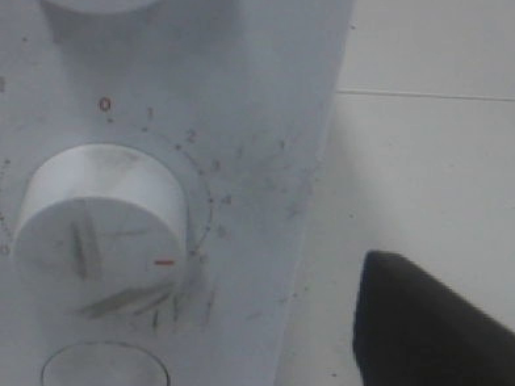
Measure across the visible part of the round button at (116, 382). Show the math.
Real size: about 3.6 cm
Endpoints: (42, 382), (168, 382)
Apparent size = 168 - 42 = 126 px
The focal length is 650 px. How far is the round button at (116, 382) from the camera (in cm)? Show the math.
Distance from the camera = focal length * real size / apparent size = 650 * 3.6 / 126 = 18.6 cm
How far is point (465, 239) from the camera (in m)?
0.316
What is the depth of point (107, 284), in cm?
14.1
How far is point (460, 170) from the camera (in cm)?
36.3
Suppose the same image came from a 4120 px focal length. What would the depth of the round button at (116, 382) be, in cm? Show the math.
Distance from the camera = focal length * real size / apparent size = 4120 * 3.6 / 126 = 117.7 cm
